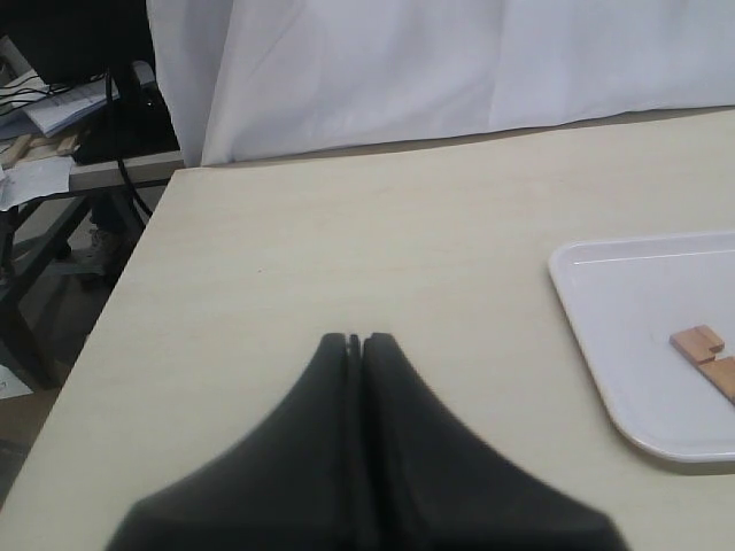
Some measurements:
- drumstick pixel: Not found
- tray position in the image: (643, 299)
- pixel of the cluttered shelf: (69, 127)
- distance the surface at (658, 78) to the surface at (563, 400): 0.432 m
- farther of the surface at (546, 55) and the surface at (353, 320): The surface at (546, 55)
